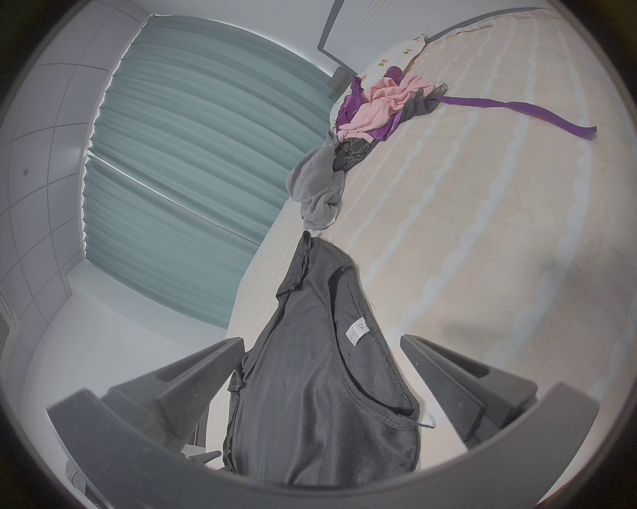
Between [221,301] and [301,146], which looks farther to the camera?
[221,301]

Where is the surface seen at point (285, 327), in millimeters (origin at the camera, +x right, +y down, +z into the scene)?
(-65, 145, 324)

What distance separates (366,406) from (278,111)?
68.55 inches

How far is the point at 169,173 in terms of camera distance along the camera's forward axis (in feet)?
3.94

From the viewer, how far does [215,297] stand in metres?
2.02

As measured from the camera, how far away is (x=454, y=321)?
0.10m

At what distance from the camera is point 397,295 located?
6.39 inches

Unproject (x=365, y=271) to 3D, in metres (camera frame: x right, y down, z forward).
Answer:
(0.062, 0.021, 0.220)

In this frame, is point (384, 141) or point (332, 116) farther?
point (332, 116)

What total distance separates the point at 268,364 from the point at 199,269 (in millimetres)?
1947

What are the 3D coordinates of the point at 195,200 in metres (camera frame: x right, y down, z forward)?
(-1.175, -0.519, 1.398)

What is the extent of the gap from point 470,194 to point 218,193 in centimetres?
175.9

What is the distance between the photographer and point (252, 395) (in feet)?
1.03

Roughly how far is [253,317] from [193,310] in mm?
2234

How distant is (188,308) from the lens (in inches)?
80.00

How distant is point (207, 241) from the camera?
1.62m

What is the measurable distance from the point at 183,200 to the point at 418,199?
6.272ft

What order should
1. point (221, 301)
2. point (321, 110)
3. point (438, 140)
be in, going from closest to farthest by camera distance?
point (438, 140) → point (321, 110) → point (221, 301)

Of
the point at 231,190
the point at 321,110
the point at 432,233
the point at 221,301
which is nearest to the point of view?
the point at 432,233

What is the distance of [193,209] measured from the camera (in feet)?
4.70

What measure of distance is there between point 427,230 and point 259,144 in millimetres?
1580

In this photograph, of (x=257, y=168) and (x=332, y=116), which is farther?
(x=257, y=168)

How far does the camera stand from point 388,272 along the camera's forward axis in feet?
0.61
